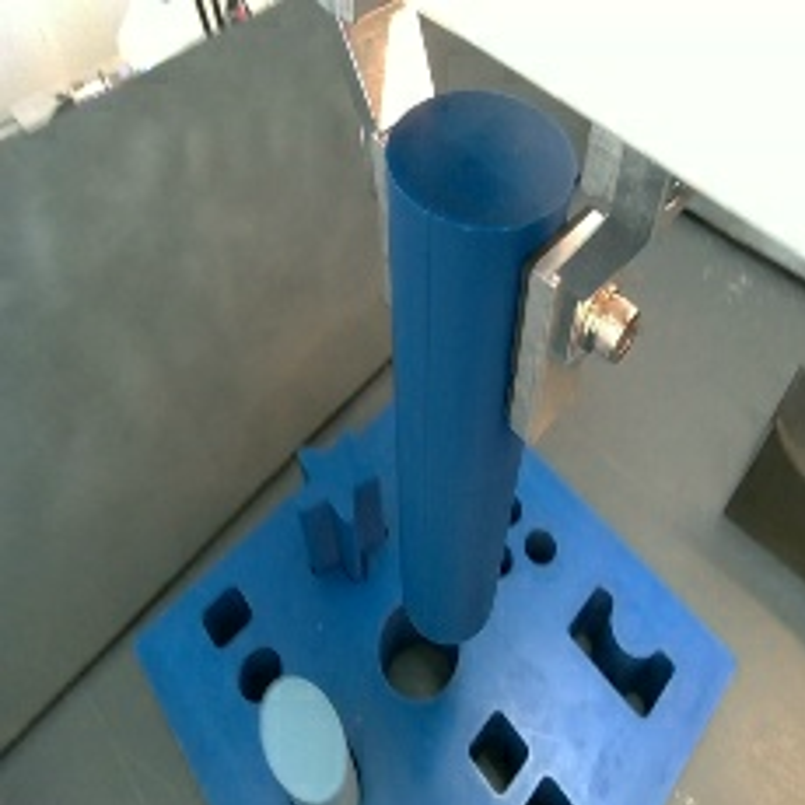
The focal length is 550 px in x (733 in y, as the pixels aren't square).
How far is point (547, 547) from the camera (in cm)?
33.5
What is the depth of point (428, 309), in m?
0.129
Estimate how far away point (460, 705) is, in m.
0.278
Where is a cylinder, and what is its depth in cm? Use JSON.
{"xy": [302, 740], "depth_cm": 22.0}
